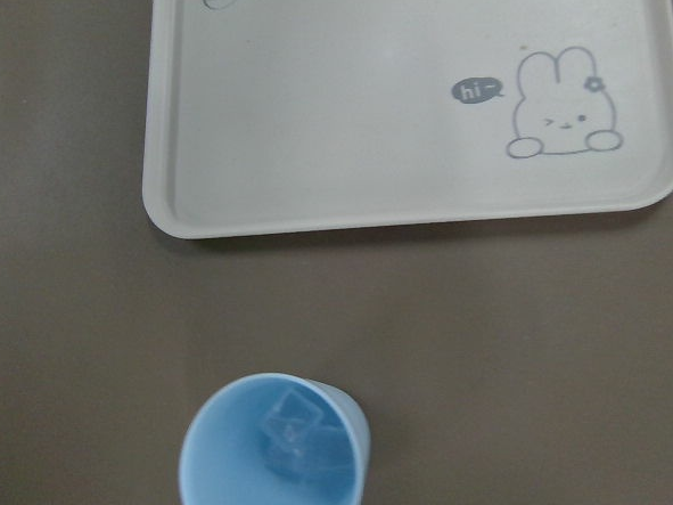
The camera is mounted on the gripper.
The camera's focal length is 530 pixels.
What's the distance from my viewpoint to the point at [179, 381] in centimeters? 31.2
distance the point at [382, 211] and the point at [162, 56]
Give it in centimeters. 18.1
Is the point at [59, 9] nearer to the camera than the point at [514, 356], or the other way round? point at [514, 356]
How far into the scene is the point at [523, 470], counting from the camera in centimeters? 26.5
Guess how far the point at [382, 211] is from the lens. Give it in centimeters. 30.3
